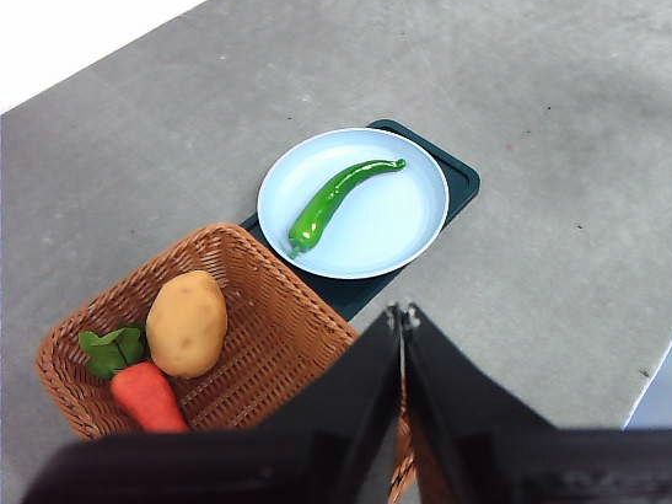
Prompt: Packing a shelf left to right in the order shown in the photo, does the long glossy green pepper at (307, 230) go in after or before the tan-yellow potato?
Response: after

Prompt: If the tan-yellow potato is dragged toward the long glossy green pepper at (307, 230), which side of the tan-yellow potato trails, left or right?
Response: left

